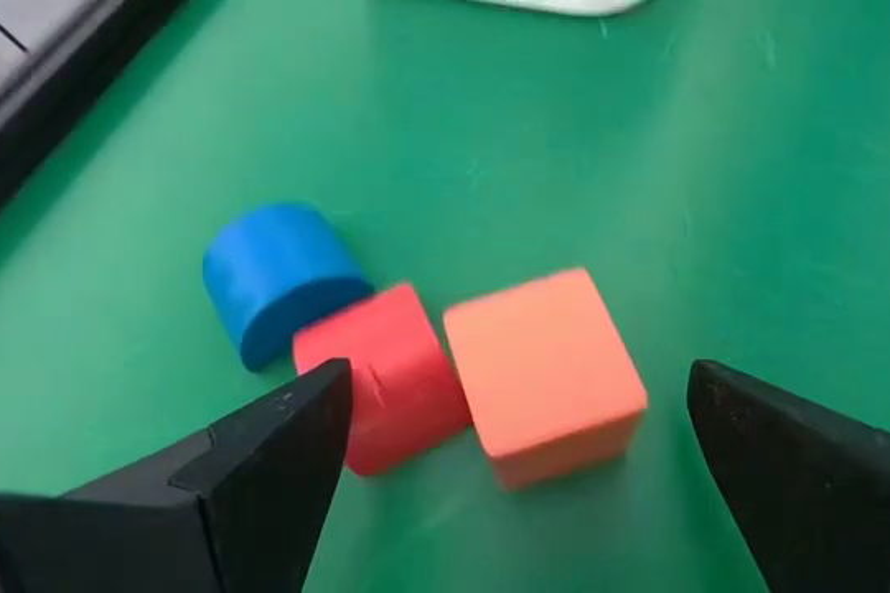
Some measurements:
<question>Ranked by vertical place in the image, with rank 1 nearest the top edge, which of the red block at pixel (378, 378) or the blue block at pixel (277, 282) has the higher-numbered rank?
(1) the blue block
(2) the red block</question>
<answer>2</answer>
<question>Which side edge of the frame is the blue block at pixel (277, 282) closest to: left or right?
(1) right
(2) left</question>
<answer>2</answer>
